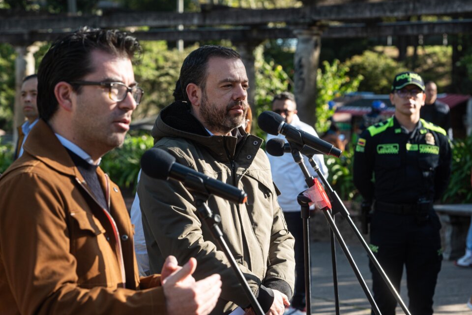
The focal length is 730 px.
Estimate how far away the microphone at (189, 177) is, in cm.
232.0
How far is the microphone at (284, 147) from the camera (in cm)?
366.2
